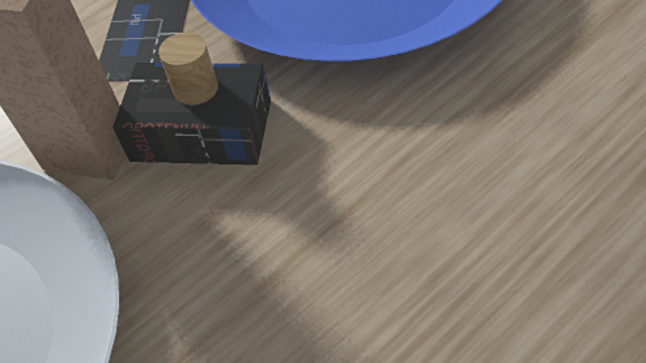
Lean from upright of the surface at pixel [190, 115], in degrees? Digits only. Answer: 90
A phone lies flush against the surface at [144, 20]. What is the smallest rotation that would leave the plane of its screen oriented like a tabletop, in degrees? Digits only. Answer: 0
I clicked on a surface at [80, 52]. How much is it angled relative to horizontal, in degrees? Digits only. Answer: 90
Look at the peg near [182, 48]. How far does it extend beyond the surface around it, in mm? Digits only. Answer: 31
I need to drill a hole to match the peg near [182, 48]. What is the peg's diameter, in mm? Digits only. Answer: 27
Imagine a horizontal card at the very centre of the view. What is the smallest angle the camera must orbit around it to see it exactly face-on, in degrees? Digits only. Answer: 39
